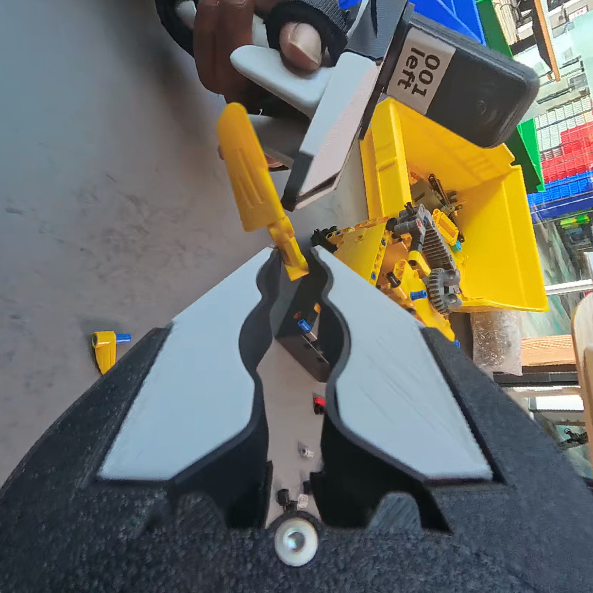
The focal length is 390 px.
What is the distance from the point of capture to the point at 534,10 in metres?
2.63

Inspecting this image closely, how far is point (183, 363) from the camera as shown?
0.278ft

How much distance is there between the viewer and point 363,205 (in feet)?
1.31

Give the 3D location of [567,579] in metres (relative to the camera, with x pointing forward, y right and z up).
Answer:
(0.052, 0.036, -0.037)

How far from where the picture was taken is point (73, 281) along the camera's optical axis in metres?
0.18

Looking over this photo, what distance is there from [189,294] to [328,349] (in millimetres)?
138

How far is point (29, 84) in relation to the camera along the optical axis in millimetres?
179

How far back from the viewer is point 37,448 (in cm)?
6.9

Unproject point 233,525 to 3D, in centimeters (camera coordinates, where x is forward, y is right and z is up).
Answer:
(21.7, -3.5, -12.5)

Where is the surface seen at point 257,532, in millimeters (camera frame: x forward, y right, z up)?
(53, -5, -32)

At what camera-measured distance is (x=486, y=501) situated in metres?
0.06

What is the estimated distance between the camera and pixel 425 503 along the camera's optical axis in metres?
0.06

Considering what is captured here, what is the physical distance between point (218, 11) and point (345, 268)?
15.6 cm

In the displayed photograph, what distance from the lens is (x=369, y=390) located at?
79 mm

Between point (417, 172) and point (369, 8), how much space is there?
1.255 feet
